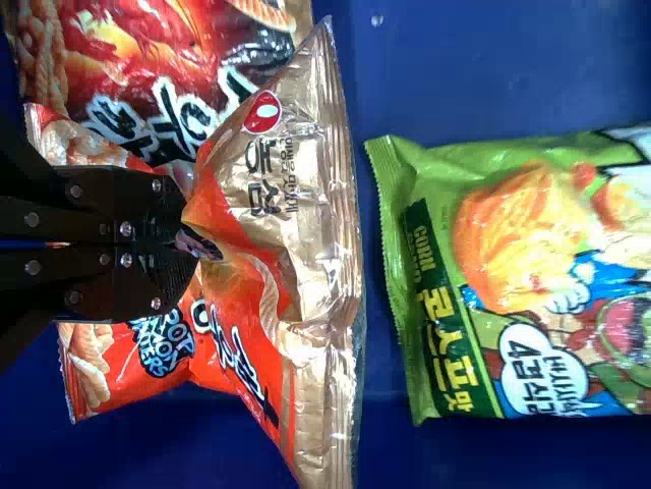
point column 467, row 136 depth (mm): 205
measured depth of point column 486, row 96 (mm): 203
